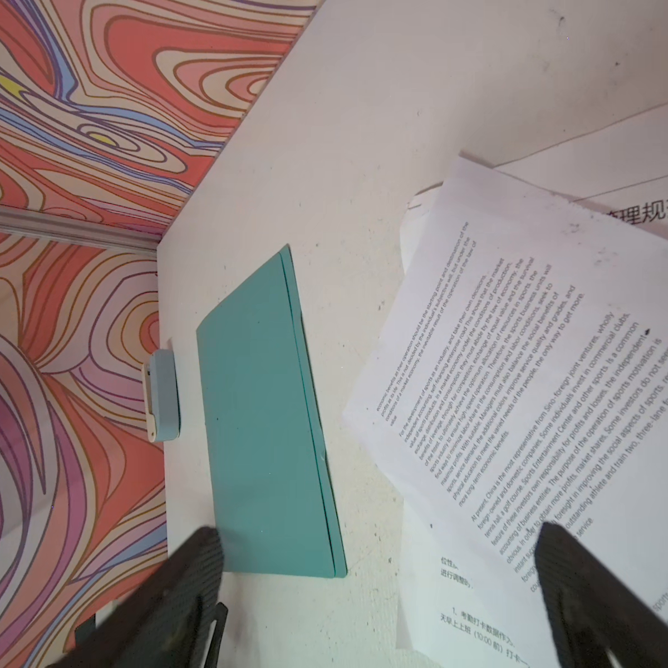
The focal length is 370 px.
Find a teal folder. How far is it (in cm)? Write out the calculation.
Location: (277, 518)
Edge pixels: (236, 289), (286, 574)
Size in the image = √((286 - 236)² + (574 - 289)²) = 289 px
Real size ≈ 32.1 cm
Distance = focal length × real size / size in the image = 370 × 32.1 / 289 = 41.1 cm
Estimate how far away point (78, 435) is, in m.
0.69
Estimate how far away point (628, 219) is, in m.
0.18
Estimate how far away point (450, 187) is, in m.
0.25
